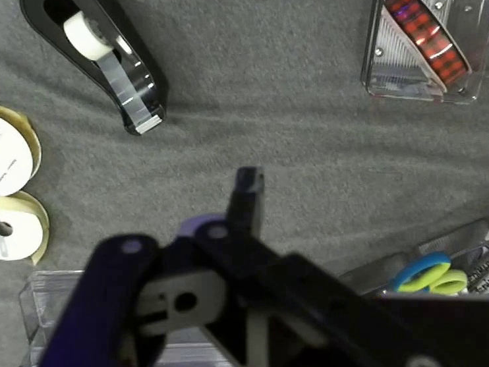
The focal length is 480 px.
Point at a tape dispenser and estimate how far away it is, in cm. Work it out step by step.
Position in the image: (74, 13)
Endpoints: (77, 66), (128, 19)
Span in the image = √((128 - 77)² + (66 - 19)²) = 69 px
Actual span ≈ 6.5 cm
Distance from the camera = focal length × actual span / span in the image = 480 × 6.5 / 69 = 45.2 cm
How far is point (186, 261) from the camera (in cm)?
11.1
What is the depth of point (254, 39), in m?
0.496
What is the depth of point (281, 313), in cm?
8.7
